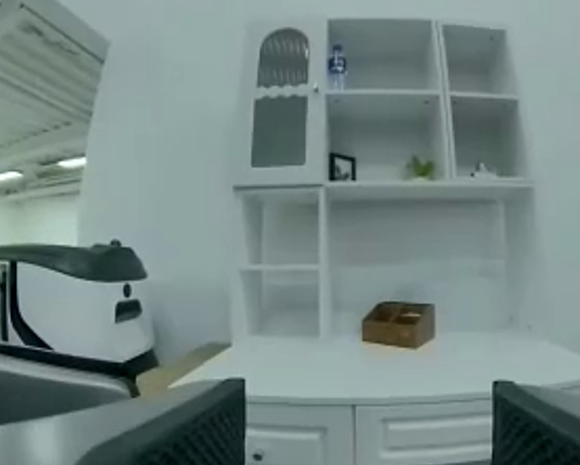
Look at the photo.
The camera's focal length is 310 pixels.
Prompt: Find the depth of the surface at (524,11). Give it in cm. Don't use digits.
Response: One hundred five centimetres

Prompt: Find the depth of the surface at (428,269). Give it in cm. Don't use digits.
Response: One hundred eleven centimetres

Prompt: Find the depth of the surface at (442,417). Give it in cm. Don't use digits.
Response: Fifty-one centimetres

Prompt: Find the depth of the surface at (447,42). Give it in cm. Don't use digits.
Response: One hundred one centimetres

